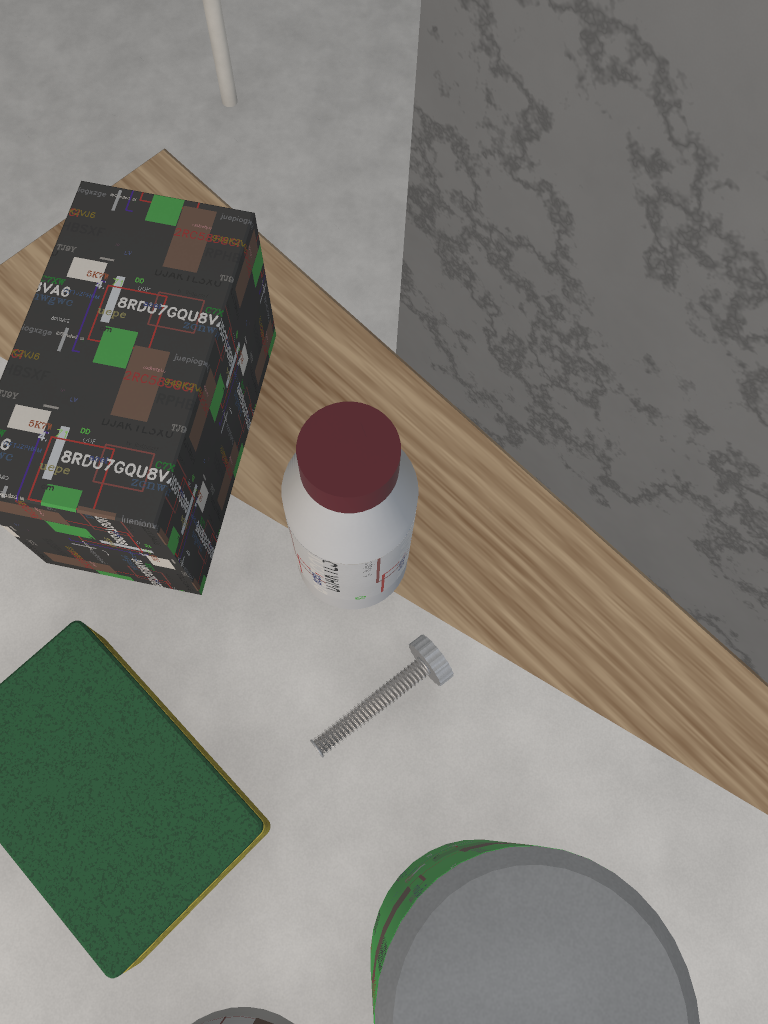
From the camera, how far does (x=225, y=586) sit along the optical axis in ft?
1.10

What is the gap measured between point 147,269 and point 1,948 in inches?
9.26

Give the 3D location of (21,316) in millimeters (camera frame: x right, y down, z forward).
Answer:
(-159, -86, 377)

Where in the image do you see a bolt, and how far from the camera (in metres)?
(390,691), 0.311 metres

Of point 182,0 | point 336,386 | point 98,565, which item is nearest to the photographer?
point 98,565

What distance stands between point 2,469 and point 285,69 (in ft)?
5.05

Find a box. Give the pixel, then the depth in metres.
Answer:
(135, 386), 0.275 metres

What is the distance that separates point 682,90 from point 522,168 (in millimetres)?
136

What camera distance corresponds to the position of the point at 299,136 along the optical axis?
5.002 feet

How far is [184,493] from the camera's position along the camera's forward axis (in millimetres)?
283

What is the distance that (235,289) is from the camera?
295 millimetres

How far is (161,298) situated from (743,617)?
58.6cm

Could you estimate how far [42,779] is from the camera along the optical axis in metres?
0.28

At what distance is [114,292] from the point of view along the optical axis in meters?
0.29

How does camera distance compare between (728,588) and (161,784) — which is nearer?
(161,784)

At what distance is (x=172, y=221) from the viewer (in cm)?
29.7

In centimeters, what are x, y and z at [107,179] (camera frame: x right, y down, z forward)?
(-47.7, -57.4, 148.2)

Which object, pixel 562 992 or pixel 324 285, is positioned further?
pixel 324 285

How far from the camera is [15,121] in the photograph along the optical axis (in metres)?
1.52
